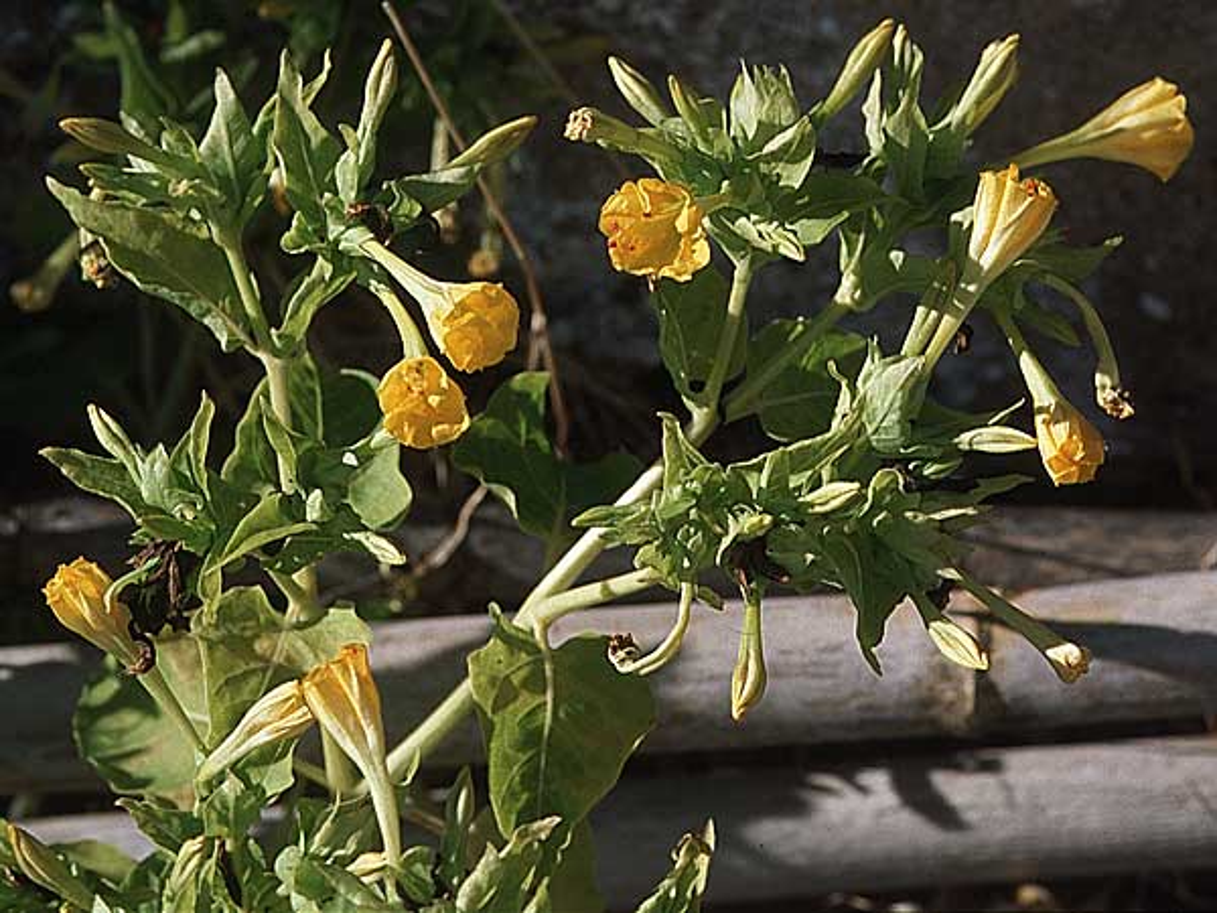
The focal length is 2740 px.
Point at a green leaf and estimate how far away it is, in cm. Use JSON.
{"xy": [554, 723], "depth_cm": 53.7}
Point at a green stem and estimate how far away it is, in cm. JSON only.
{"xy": [587, 542], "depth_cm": 53.3}
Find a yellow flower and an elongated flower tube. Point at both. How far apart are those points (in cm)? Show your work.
Yellow flower: at (1128, 132), depth ~ 52.8 cm
Elongated flower tube: at (358, 731), depth ~ 50.3 cm
Difference across the image ~ 18.4 cm
Depth difference = 52.8 - 50.3 = 2.5 cm
Distance = sqrt(difference across the image**2 + depth difference**2) = sqrt(18.4**2 + 2.5**2) = 18.6 cm
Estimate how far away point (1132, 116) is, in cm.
52.8
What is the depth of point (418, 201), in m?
0.495
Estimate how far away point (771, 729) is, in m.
0.662
